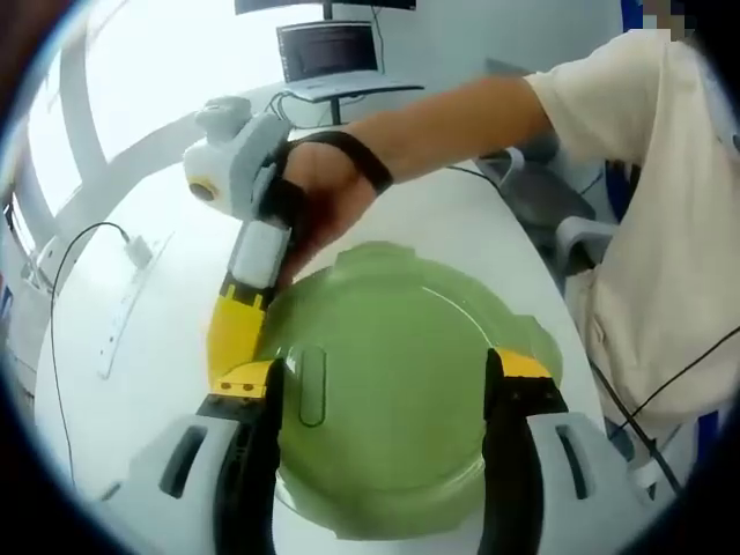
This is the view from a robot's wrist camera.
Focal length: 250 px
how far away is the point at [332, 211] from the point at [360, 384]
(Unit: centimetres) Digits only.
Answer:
12.2
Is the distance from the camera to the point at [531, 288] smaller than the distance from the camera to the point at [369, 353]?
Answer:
Nope
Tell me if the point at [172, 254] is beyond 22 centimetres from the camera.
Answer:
Yep
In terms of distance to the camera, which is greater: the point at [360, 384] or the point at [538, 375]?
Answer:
point at [360, 384]
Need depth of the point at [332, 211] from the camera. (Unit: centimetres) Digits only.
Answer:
17.7
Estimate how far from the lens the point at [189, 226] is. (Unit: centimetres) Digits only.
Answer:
33.4
